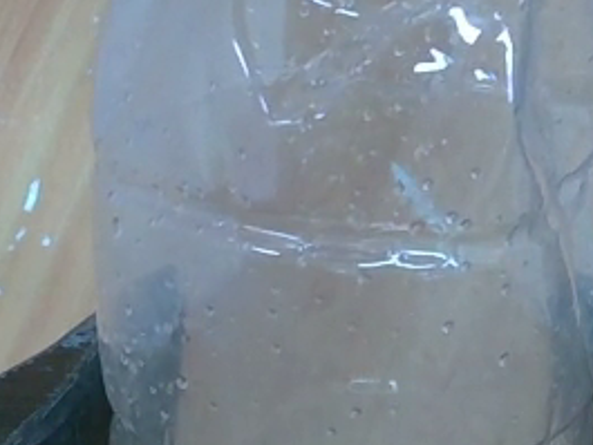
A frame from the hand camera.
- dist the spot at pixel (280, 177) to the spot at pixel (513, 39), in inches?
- Approximately 0.9 inches.
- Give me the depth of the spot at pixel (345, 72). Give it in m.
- It's roughly 0.081 meters from the lens.
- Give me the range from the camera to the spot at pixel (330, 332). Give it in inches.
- About 3.2 inches.
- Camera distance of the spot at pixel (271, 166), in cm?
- 8.1 centimeters.
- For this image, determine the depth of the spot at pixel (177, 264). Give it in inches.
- Estimated at 3.4 inches.
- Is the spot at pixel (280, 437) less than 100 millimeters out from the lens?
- yep
